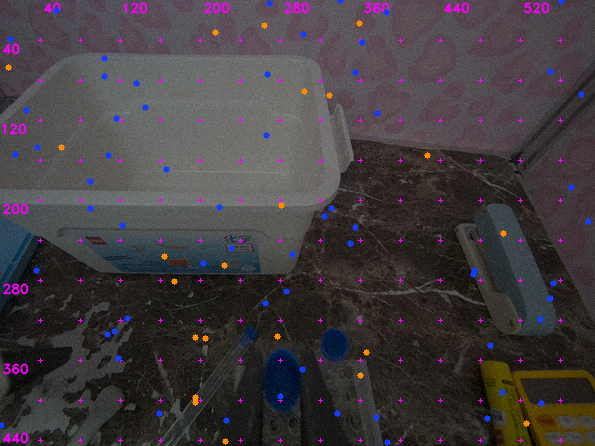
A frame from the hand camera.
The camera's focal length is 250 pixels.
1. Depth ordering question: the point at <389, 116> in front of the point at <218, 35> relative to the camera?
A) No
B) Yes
A
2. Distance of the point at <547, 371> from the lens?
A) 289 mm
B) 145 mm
A
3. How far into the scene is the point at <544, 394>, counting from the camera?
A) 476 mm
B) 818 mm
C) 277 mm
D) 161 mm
C
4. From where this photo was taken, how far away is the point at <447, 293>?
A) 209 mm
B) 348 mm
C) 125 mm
B
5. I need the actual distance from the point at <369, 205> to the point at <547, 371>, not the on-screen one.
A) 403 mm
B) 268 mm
B
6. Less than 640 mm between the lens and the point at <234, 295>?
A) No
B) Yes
B
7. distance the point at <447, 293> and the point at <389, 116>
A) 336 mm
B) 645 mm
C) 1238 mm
A
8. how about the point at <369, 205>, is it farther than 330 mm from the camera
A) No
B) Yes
B
